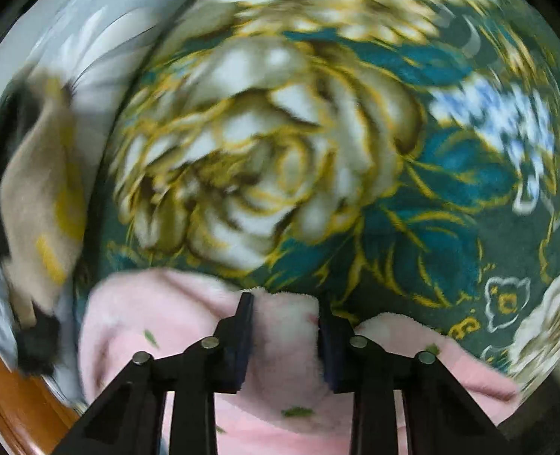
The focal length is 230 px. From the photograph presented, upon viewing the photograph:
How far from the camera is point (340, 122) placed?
0.105 metres

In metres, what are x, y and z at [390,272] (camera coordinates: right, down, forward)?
(0.057, 0.022, 0.108)

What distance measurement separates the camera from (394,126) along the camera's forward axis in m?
0.098

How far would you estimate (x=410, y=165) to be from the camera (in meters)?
0.099

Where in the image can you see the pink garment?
(286,320)

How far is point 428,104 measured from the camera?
0.091 metres

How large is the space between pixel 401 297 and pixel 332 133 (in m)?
0.092

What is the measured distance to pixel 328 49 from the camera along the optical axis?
0.329ft

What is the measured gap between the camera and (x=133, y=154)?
0.459 ft

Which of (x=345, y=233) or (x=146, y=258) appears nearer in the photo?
(x=345, y=233)

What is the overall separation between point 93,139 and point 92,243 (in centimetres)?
9.8

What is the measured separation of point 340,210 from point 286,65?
87 millimetres

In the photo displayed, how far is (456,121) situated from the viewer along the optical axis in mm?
87

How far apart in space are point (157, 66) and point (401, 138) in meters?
0.175

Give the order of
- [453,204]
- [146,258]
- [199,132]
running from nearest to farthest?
1. [453,204]
2. [199,132]
3. [146,258]

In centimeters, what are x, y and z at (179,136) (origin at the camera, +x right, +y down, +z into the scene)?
(-6.3, -5.8, 12.9)

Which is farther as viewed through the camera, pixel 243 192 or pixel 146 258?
pixel 146 258

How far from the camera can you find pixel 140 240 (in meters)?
0.147
